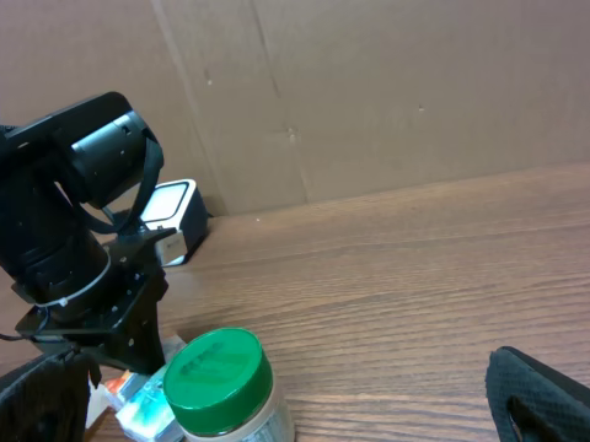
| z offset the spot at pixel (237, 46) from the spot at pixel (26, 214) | 33.0 cm. |
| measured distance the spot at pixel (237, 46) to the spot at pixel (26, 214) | 42.1 cm. |
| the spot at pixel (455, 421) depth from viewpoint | 26.6 cm. |
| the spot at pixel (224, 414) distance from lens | 22.4 cm. |
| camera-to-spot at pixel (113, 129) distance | 26.8 cm. |
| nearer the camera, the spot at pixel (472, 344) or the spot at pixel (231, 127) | The spot at pixel (472, 344). |
